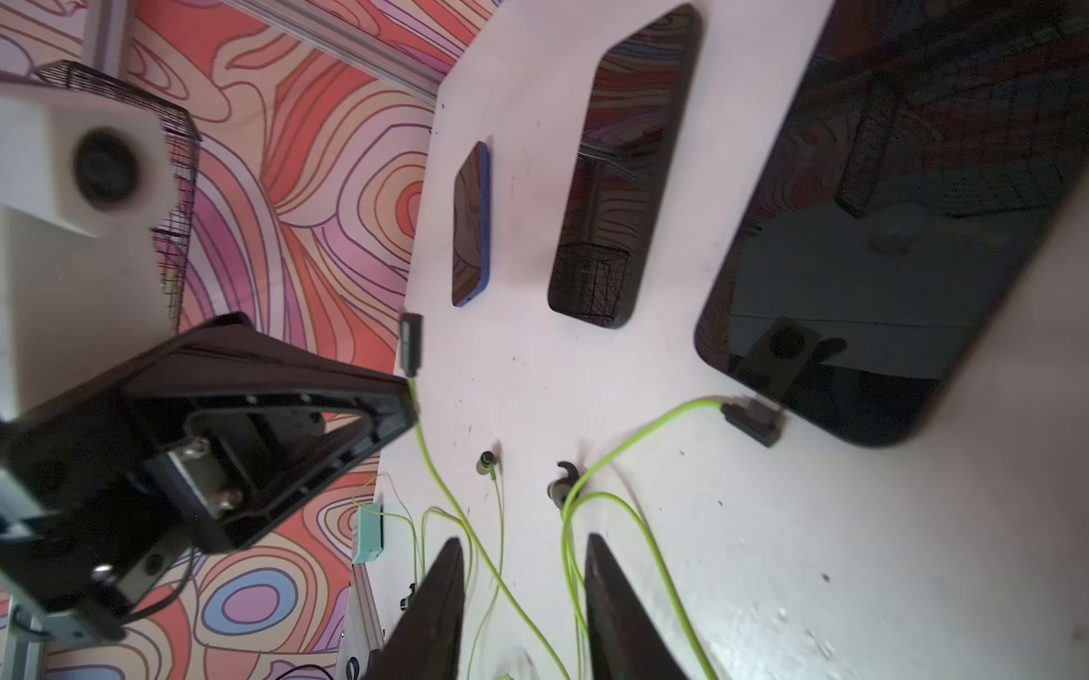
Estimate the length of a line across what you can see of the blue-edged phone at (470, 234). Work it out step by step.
Physical size ~ 15.3 cm
Opposite edges: (470, 300), (472, 149)
Apparent size = sqrt((472 - 470)**2 + (300 - 149)**2) = 151 px
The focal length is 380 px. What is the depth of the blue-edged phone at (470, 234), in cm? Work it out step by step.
Depth = focal length * physical size / apparent size = 380 * 15.3 / 151 = 38.5 cm
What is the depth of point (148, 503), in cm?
13.2
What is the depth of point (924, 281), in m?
0.103
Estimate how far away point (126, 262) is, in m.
0.129
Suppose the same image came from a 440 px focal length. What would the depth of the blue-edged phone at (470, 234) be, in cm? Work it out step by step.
Depth = focal length * physical size / apparent size = 440 * 15.3 / 151 = 44.6 cm
